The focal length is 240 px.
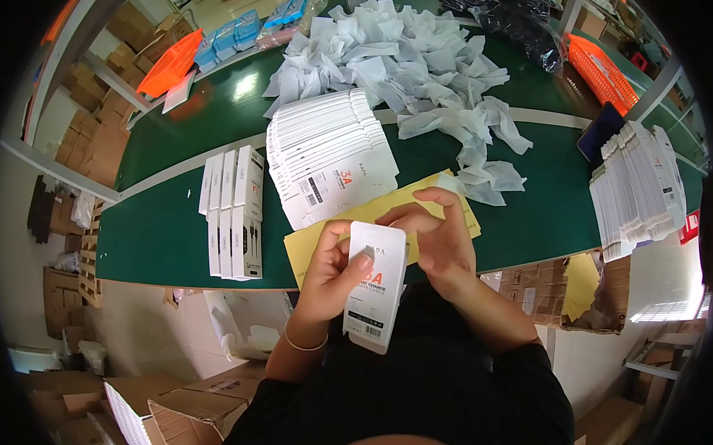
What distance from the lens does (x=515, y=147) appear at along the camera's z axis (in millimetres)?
370

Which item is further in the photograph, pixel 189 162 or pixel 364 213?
pixel 189 162

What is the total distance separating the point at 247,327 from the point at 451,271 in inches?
44.35

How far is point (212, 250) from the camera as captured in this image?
0.365 m

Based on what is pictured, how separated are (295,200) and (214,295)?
3.148ft

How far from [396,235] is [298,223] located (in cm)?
22.7

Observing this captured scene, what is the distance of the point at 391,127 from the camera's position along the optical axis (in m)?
0.443

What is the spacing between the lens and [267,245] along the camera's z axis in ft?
1.383

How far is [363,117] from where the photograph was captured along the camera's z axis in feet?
1.251

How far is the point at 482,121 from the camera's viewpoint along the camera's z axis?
1.133 ft

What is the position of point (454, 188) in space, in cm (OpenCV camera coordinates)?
(16.1, -5.7, 36.8)

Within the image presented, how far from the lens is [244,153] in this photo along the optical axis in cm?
40.2

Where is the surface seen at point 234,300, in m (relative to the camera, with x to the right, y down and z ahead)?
(-0.616, 0.393, 1.053)

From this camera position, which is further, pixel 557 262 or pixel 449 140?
pixel 557 262

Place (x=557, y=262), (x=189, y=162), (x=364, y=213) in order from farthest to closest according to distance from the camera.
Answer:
(x=557, y=262) > (x=189, y=162) > (x=364, y=213)

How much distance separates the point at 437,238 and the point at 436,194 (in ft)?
0.174

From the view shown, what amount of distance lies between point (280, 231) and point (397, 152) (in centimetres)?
25.8

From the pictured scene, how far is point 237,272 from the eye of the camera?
347 millimetres

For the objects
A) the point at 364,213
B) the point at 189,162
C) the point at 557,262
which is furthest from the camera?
the point at 557,262

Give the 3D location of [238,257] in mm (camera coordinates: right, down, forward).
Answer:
(-191, 56, 353)

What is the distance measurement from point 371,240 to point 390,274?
4.1cm

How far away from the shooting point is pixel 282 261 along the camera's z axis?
41.9cm
